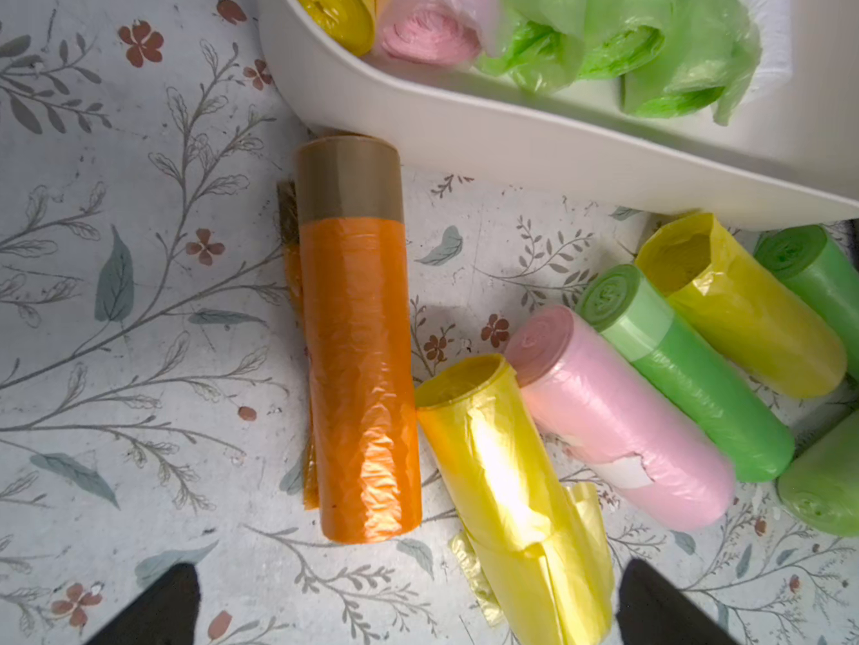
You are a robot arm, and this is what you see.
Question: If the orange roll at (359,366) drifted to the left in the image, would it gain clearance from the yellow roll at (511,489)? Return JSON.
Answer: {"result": "yes"}

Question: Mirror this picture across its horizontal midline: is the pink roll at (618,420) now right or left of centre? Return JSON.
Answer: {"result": "right"}

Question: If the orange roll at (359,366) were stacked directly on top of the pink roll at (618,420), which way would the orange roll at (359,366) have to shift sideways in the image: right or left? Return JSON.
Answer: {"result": "right"}

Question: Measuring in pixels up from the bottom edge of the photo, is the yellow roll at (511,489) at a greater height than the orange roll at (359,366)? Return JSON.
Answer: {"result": "no"}

